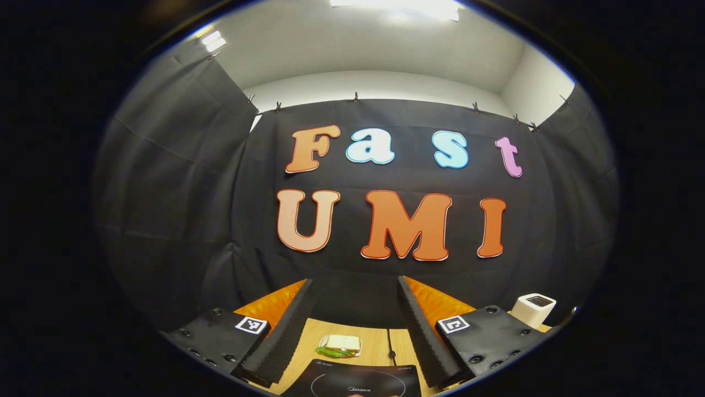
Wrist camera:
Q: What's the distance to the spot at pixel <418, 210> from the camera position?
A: around 65.3 cm
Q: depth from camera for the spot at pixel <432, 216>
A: around 63.6 cm
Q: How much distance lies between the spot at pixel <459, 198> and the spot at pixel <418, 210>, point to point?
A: around 19.1 cm
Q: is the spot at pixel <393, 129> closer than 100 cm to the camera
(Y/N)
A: Y
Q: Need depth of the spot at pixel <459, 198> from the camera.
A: around 62.6 cm
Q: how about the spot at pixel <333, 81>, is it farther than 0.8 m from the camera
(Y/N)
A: Y
